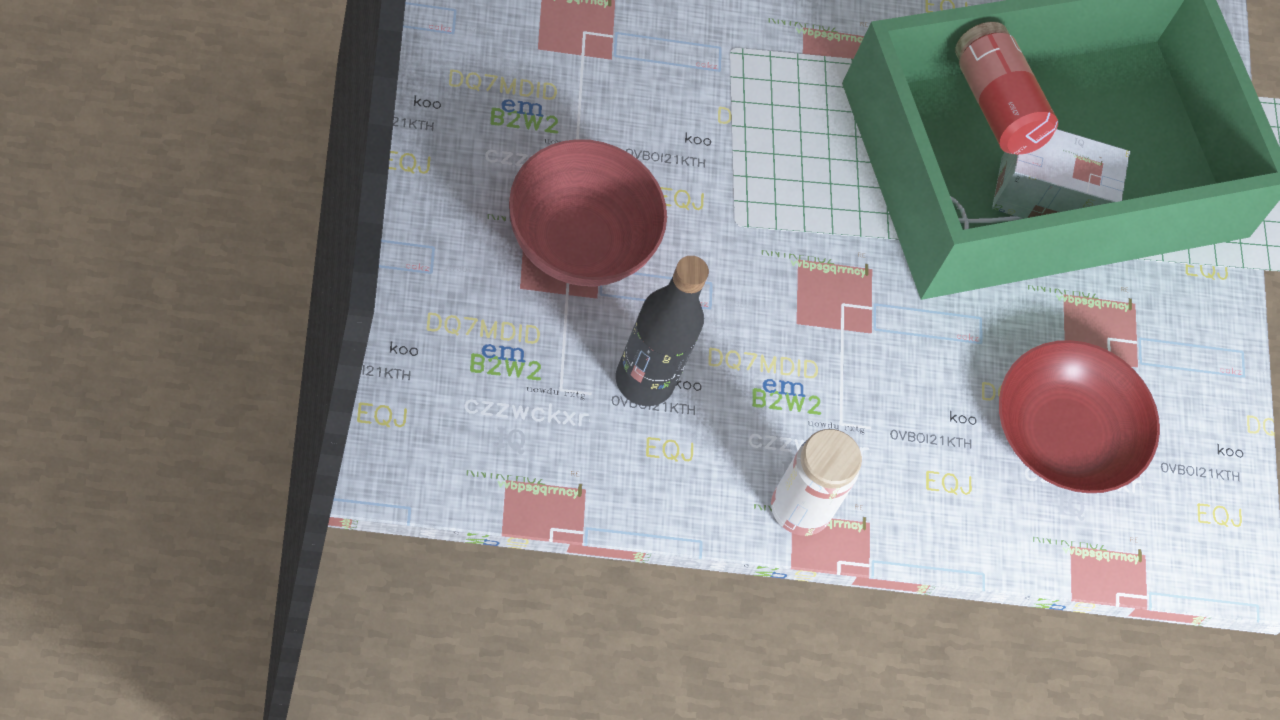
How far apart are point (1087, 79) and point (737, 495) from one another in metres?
0.645

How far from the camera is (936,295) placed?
2.756 meters

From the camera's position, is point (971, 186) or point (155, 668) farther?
point (155, 668)

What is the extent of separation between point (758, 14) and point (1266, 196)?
1.839 ft

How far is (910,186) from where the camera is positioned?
8.948ft

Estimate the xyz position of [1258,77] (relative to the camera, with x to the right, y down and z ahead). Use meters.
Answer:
(0.907, -0.414, 3.981)

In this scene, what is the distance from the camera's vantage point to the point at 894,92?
272.3 centimetres

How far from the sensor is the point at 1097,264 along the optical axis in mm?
2807

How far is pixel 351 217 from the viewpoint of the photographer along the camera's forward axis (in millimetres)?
2341

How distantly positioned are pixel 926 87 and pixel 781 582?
2.806 feet

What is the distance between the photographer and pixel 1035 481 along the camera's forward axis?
269.0cm

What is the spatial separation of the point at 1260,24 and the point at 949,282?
1486mm

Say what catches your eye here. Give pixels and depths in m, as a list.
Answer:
- bowl (1079, 416): 2.727 m

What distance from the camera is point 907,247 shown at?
2.764 metres

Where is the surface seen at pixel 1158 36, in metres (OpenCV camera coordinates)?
(0.561, -0.350, 2.937)

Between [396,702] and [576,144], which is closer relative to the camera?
[576,144]

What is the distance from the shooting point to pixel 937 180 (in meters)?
2.678

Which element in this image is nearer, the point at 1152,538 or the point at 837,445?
the point at 837,445
